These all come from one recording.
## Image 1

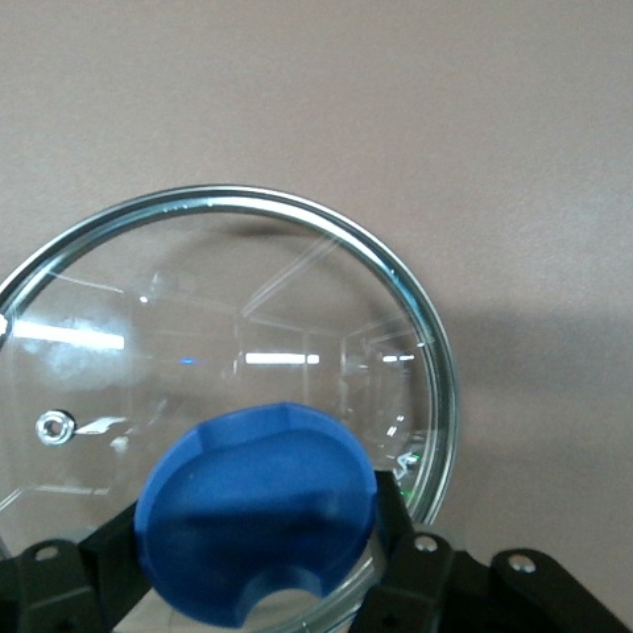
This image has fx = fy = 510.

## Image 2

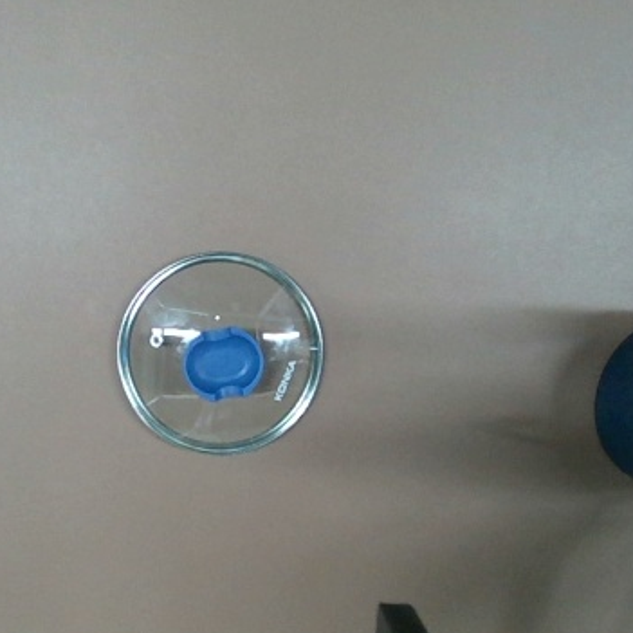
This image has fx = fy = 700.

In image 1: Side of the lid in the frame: left.
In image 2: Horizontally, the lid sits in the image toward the left.
